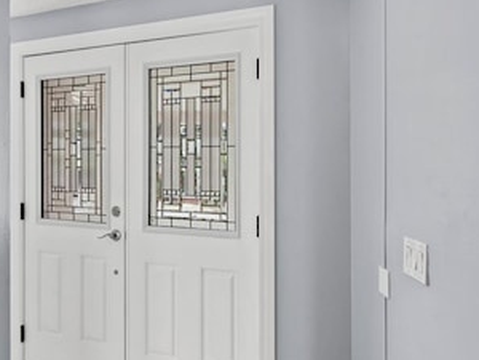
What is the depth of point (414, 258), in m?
1.721
